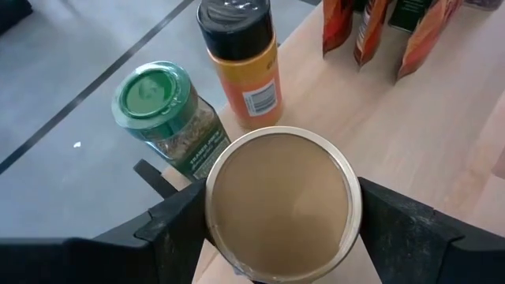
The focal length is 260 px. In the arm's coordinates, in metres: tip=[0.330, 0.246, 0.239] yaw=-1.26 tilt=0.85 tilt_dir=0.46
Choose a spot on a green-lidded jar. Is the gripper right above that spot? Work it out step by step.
Green-lidded jar: at (162, 110)
Spot straight below the gripper: (277, 188)
Gap right in the picture: about -0.055 m
Gap up in the picture: about 0.040 m
Picture right, in the arm's axes = (cos(yaw), sin(yaw)) = (cos(-1.26), sin(-1.26)) = (0.306, -0.952)
Picture up, in the arm's axes = (-sin(yaw), cos(yaw)) = (0.952, 0.306)
Move = gap right * picture right + gap up * picture up = -0.055 * (0.306, -0.952) + 0.040 * (0.952, 0.306) = (0.021, 0.065) m
Target = tip + move = (0.330, 0.246) + (0.021, 0.065) = (0.351, 0.311) m
Distance to move = sqrt(0.021^2 + 0.065^2) = 0.068 m
Lined up (within 0.02 m)? 0.068 >= 0.02, so no
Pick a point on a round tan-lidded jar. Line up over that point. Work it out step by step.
Round tan-lidded jar: at (278, 196)
Spot straight below the gripper: (277, 188)
Gap right in the picture: about 0.001 m
Gap up in the picture: about -0.006 m
Picture right, in the arm's axes = (cos(yaw), sin(yaw)) = (cos(-1.26), sin(-1.26)) = (0.306, -0.952)
Picture up, in the arm's axes = (-sin(yaw), cos(yaw)) = (0.952, 0.306)
Move = gap right * picture right + gap up * picture up = 0.001 * (0.306, -0.952) + (-0.006) * (0.952, 0.306) = (-0.005, -0.003) m
Target = tip + move = (0.330, 0.246) + (-0.005, -0.003) = (0.325, 0.243) m
Distance to move = sqrt((-0.005)^2 + (-0.003)^2) = 0.006 m
Already lined up (within 0.02 m)? 0.006 < 0.02, so yes
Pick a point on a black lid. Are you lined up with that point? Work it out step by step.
Black lid: at (235, 30)
Spot straight below the gripper: (277, 188)
Gap right in the picture: about -0.018 m
Gap up in the picture: about 0.088 m
Picture right, in the arm's axes = (cos(yaw), sin(yaw)) = (cos(-1.26), sin(-1.26)) = (0.306, -0.952)
Picture up, in the arm's axes = (-sin(yaw), cos(yaw)) = (0.952, 0.306)
Move = gap right * picture right + gap up * picture up = -0.018 * (0.306, -0.952) + 0.088 * (0.952, 0.306) = (0.078, 0.044) m
Target = tip + move = (0.330, 0.246) + (0.078, 0.044) = (0.408, 0.290) m
Distance to move = sqrt(0.078^2 + 0.044^2) = 0.090 m
Lined up (within 0.02 m)? 0.090 >= 0.02, so no
